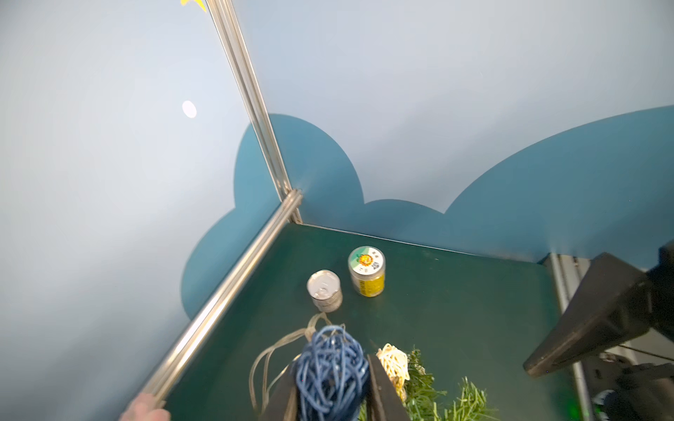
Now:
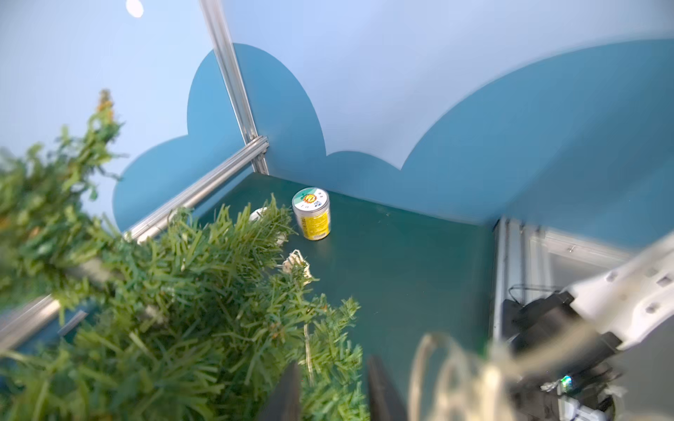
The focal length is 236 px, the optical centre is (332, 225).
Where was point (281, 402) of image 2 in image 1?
on the gripper
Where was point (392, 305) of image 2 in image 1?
[468, 364]
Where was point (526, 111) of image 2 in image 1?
[579, 162]
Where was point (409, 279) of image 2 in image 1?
[476, 331]
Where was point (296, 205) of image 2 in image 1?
[354, 269]
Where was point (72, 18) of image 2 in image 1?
[142, 138]
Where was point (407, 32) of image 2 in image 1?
[455, 100]
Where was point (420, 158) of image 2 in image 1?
[465, 204]
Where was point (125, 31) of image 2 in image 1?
[182, 133]
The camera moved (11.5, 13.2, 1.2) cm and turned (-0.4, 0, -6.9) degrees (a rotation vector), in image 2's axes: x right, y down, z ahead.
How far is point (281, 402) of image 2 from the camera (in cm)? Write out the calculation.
Match in image 1: it moves with the camera, so can't triangulate
Depth ≈ 7.0 cm
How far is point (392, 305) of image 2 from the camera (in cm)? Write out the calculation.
Match in image 1: (468, 364)
Lens distortion: small, but non-square pixels can throw off triangulation
Depth ≈ 43.3 cm
